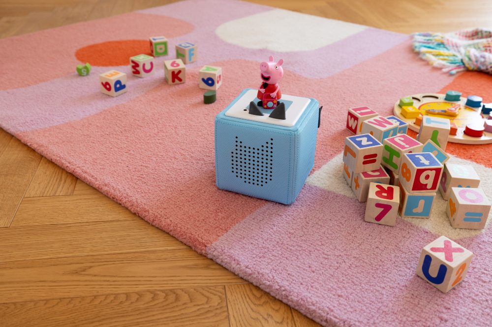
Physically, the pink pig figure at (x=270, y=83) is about 6.8cm in length.
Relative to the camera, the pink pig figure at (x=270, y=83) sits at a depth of 87.9cm.
